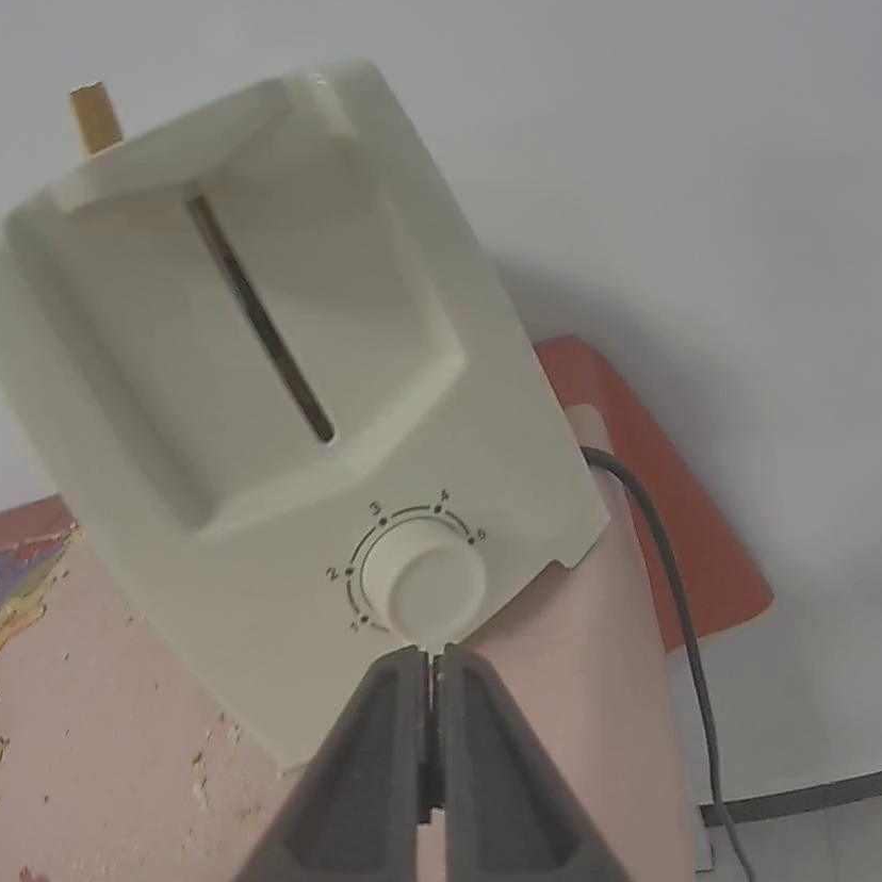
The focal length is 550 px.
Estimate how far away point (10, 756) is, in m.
0.182
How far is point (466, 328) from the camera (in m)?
0.142
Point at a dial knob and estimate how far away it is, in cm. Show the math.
Location: (419, 573)
Edge pixels: (384, 621), (467, 539)
Size in pixels = sqrt((467 - 384)^2 + (621 - 539)^2) = 117 px
Physical size ≈ 2.9 cm
Depth = focal length * physical size / size in pixels = 550 * 2.9 / 117 = 13.6 cm
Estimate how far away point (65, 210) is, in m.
0.103
